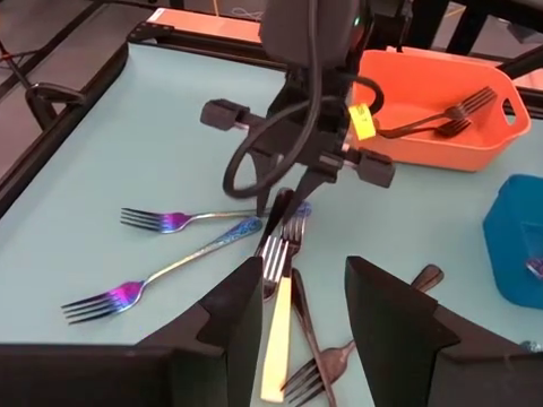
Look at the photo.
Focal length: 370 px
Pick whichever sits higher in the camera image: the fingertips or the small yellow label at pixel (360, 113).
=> the small yellow label at pixel (360, 113)
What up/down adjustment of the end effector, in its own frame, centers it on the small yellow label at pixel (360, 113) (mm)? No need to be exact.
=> up: 23 millimetres
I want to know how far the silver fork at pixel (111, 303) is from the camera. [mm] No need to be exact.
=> 338 millimetres
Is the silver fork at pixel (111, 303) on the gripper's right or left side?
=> left
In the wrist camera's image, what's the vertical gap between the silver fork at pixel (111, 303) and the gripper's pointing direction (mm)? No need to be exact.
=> down: 144 millimetres
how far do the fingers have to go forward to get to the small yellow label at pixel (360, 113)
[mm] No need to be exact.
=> 231 millimetres
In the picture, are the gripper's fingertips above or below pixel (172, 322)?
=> above
